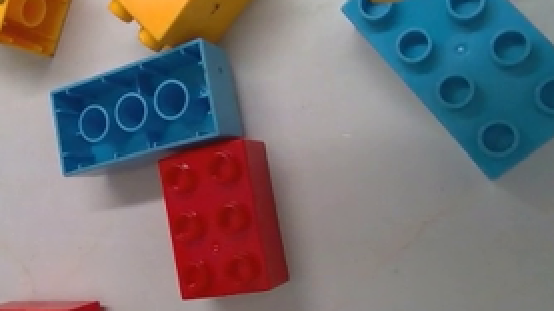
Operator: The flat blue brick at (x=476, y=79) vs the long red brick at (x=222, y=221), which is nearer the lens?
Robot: The flat blue brick is nearer.
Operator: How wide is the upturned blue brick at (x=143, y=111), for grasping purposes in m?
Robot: 0.034 m wide.
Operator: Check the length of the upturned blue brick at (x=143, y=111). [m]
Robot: I'd put the upturned blue brick at (x=143, y=111) at 0.067 m.
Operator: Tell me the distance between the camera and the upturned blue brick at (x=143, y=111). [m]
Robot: Close to 0.196 m.
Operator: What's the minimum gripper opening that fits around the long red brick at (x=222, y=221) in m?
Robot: 0.035 m
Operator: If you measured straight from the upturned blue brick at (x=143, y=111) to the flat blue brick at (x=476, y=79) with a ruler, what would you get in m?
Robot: Around 0.104 m, point to point.
